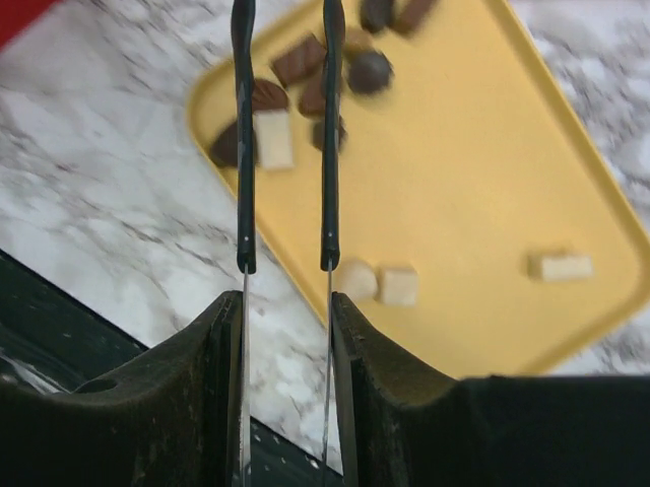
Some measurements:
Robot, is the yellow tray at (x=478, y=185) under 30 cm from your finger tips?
yes
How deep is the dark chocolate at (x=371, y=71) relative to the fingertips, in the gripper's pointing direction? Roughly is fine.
Something like 18 cm.
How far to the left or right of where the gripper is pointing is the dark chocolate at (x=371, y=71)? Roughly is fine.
About 5 cm right, I think.
